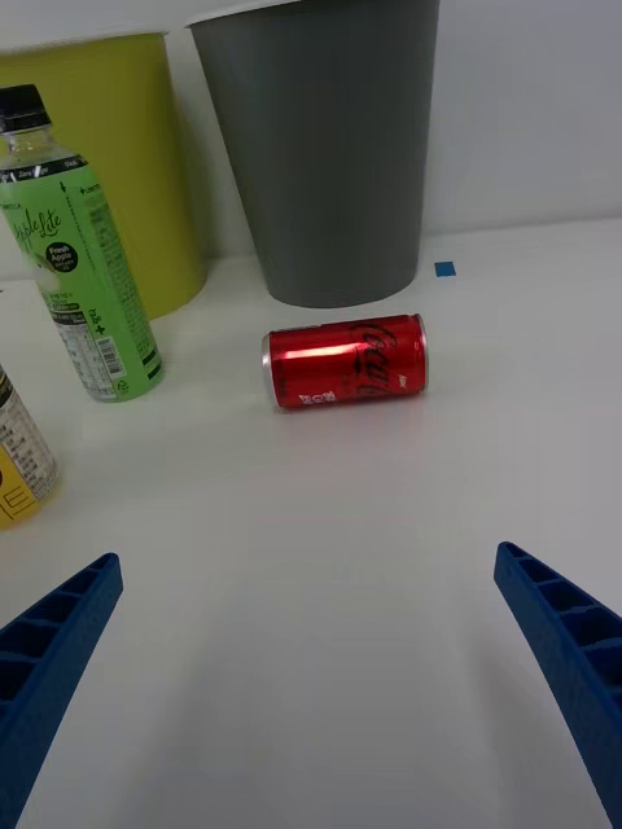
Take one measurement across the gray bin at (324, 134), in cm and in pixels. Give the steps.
True size ≈ 16.6 cm
Edge pixels: (230, 153), (425, 153)
Size in pixels = 425 - 230 = 195 px
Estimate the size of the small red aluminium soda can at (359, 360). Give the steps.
True size ≈ 10.3 cm
Edge pixels: (265, 372), (427, 352)
Size in pixels = √((427 - 265)² + (372 - 352)²) = 163 px
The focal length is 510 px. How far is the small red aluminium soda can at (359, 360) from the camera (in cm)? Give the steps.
Depth = focal length × true size / size in pixels = 510 × 10.3 / 163 = 32.2 cm
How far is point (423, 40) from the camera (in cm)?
36.7
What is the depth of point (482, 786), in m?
0.170
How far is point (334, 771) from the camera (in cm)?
17.9
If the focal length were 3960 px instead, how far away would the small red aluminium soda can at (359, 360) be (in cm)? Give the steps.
Depth = focal length × true size / size in pixels = 3960 × 10.3 / 163 = 250.2 cm
